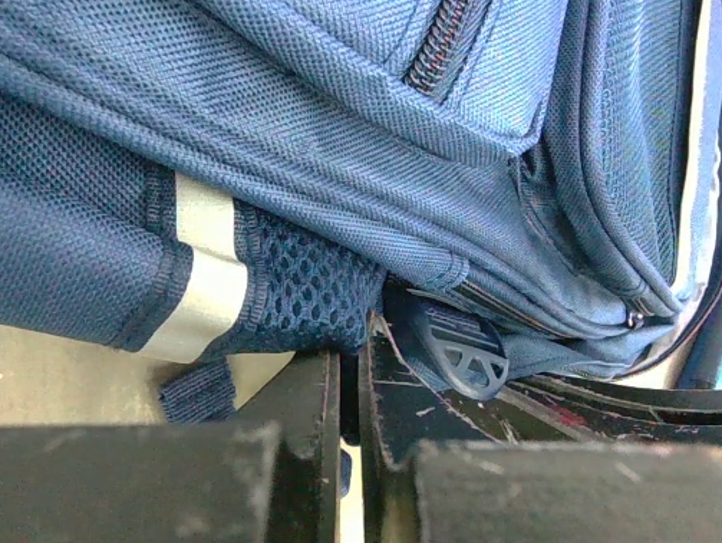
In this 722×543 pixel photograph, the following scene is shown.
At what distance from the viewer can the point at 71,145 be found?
80mm

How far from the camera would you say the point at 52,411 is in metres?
0.15

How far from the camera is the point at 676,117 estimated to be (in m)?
0.17

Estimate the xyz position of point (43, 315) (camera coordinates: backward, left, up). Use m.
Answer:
(-0.085, 0.049, -0.007)

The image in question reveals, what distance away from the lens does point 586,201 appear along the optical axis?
0.14m

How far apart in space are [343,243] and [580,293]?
0.09 meters

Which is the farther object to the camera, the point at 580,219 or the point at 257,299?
the point at 580,219

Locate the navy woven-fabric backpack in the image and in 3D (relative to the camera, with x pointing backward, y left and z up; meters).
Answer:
(313, 84), at (-0.087, 0.007, 0.029)

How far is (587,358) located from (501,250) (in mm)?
69

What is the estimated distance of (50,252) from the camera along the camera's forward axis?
7.9 centimetres

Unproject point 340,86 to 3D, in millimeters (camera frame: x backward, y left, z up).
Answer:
(-87, 3, 29)

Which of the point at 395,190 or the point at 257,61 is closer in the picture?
the point at 257,61

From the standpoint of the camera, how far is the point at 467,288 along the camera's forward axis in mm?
133

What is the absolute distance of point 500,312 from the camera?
0.15m

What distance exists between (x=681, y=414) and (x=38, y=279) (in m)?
0.16

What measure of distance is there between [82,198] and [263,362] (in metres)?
0.11

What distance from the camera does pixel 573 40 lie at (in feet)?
0.42

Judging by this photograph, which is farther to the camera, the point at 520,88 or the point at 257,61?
the point at 520,88
